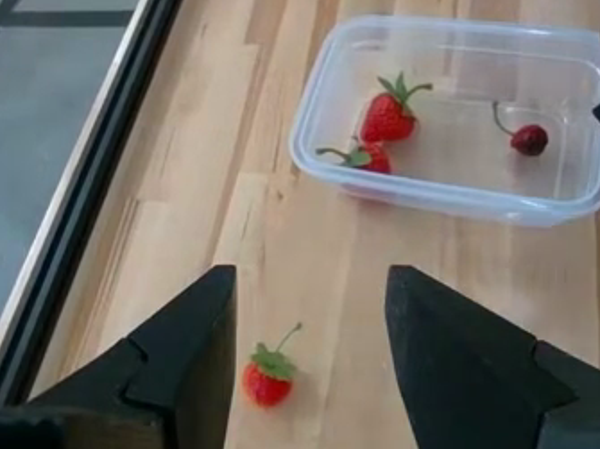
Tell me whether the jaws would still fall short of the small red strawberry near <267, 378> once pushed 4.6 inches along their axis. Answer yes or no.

Yes.

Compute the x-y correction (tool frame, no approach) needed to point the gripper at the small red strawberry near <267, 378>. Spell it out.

Left zero inches / down six inches.

